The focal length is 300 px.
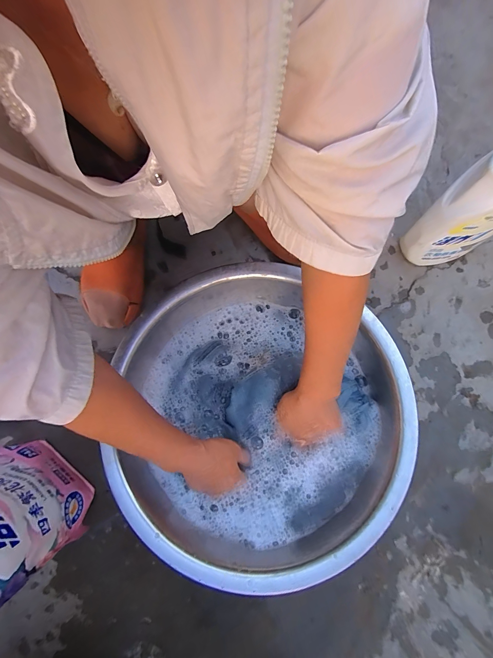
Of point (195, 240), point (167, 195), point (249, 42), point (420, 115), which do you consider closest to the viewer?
point (249, 42)

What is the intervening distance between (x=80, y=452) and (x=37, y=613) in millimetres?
217

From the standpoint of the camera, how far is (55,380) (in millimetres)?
231

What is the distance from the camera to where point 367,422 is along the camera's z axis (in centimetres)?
40.9

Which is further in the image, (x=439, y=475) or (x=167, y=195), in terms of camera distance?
(x=439, y=475)

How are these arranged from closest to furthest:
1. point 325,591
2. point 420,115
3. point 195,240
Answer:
1. point 420,115
2. point 325,591
3. point 195,240

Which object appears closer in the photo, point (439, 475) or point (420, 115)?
point (420, 115)

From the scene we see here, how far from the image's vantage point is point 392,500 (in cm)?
34.8

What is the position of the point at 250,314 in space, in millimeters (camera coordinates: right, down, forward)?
(6, -23, 480)

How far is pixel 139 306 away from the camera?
550 millimetres

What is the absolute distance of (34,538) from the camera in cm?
35.1

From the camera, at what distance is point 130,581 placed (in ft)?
1.43

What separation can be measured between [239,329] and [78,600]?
45.6 centimetres

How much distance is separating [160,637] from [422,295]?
2.201ft

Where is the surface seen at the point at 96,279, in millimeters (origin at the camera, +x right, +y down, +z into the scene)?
(-245, -80, 492)

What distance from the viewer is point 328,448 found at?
40.6 cm

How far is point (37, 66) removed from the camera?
0.457ft

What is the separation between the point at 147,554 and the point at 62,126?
53.9 centimetres

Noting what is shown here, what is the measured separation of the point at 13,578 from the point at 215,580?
21.1 cm

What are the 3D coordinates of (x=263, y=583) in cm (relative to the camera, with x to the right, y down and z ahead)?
(1.8, 27.7, 32.8)

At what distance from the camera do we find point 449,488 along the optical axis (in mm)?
463

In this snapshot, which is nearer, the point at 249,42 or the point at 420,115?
the point at 249,42

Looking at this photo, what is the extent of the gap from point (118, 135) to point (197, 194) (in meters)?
0.10
